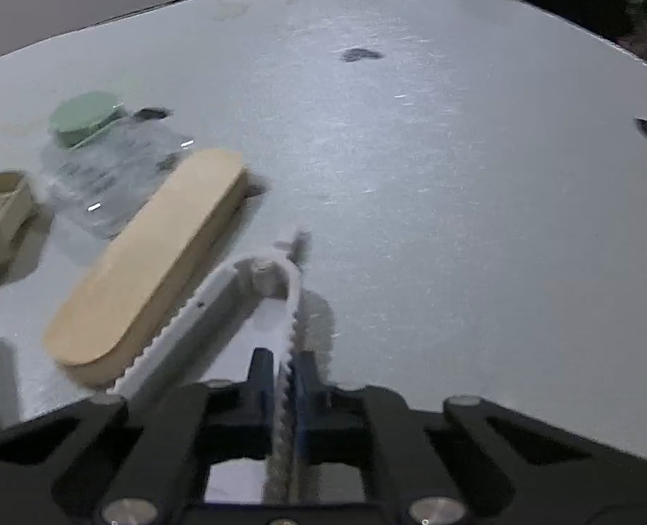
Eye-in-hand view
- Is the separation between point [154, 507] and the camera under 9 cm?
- yes
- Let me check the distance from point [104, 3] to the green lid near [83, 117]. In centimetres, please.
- 91.5 cm
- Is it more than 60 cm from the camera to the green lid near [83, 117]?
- no
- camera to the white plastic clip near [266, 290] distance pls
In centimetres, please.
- 18.3 cm
